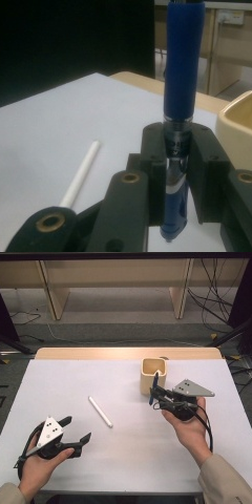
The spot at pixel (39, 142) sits 0.38 m from the camera.
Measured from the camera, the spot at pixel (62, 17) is 0.96 m away.
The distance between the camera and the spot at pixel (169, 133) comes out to 0.09 m.
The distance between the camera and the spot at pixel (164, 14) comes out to 1.77 m.
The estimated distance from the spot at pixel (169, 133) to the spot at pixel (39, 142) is 0.34 m.
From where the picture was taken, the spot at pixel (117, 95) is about 0.50 m away.
